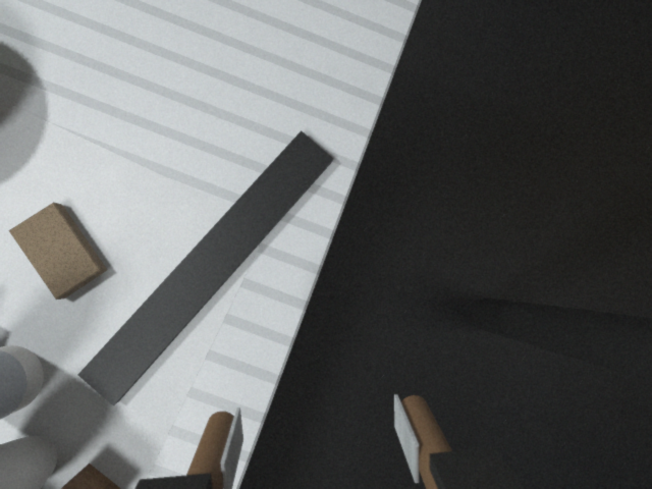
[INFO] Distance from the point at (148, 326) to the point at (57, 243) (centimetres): 8.2
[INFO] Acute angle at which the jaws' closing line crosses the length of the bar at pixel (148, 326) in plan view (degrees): 46
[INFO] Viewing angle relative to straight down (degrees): 6
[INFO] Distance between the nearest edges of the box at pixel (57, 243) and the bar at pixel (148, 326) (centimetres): 3.6
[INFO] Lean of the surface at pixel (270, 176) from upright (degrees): 90
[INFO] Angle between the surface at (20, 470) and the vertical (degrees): 6
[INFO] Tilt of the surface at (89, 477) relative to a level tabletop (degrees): 90
